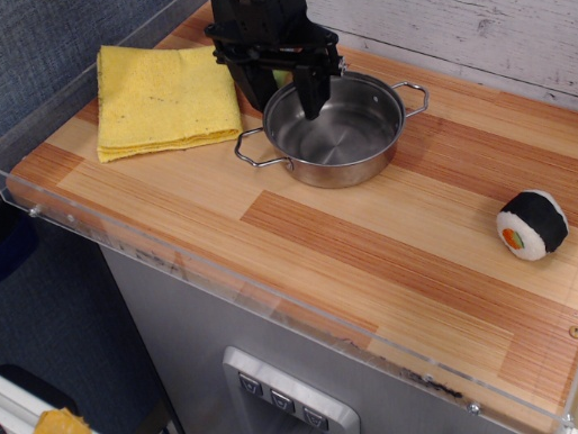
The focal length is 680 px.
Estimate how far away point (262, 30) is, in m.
0.445
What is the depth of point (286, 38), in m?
0.452
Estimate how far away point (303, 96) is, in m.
0.472
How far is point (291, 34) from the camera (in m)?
0.454
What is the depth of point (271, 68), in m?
0.478
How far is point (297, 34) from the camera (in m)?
0.453
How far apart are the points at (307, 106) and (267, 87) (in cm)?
4.7
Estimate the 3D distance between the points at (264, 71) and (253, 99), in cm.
2.3
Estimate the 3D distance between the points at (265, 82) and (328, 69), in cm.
7.1
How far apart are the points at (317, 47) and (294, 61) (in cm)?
2.8
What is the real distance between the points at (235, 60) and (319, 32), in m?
0.067
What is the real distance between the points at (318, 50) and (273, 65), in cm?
3.7
